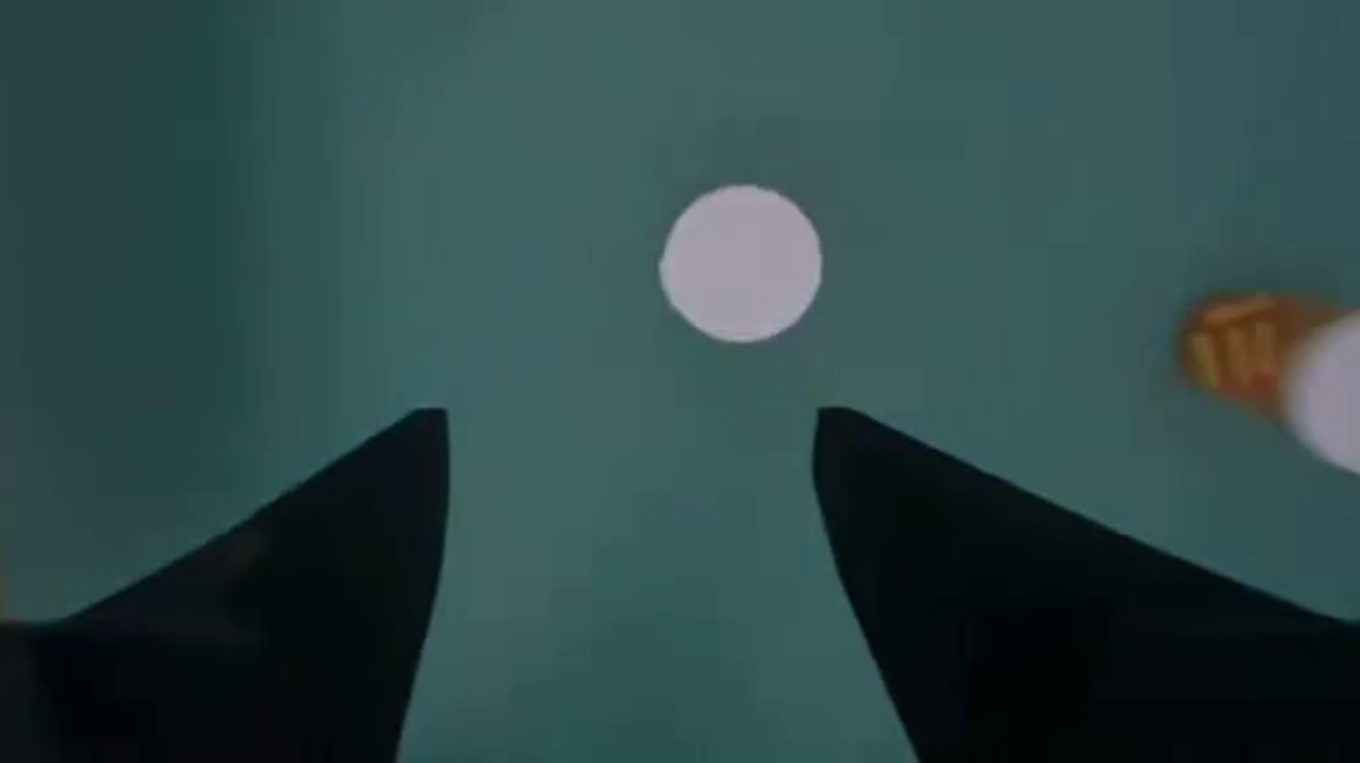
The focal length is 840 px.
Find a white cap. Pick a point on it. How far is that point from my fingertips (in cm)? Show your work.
Where the fingertips would meet: pixel (635, 450), depth ≈ 11.0 cm
White cap: pixel (1332, 385), depth ≈ 21.8 cm
Forward = object depth - fingertip depth = 21.8 - 11.0 = 10.8 cm
Right of the fingertips ≈ 19.3 cm
Down from the fingertips ≈ 0.2 cm
Distance = √(forward² + right² + down²) = √(10.8² + 19.3² + 0.2²) = 22.1 cm
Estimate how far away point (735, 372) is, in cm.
30.1
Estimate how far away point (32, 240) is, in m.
0.34
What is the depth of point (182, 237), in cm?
32.7
